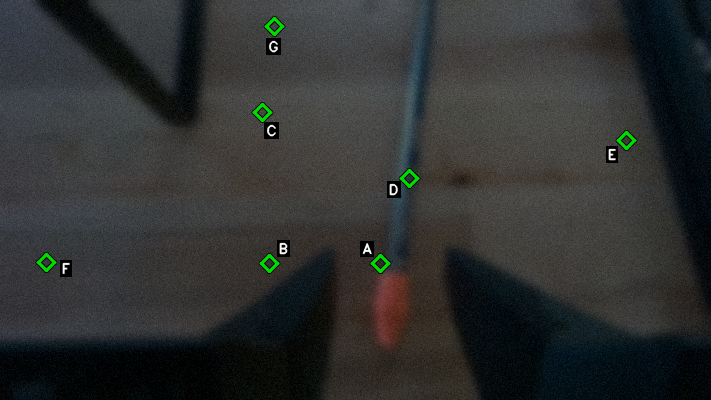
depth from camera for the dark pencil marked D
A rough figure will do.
14 centimeters.
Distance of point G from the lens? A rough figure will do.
16 centimeters.
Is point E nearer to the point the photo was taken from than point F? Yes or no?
No.
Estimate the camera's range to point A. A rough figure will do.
13 centimeters.
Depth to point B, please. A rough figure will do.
13 centimeters.
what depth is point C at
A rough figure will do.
15 centimeters.
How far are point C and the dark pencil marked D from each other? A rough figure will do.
7 centimeters.
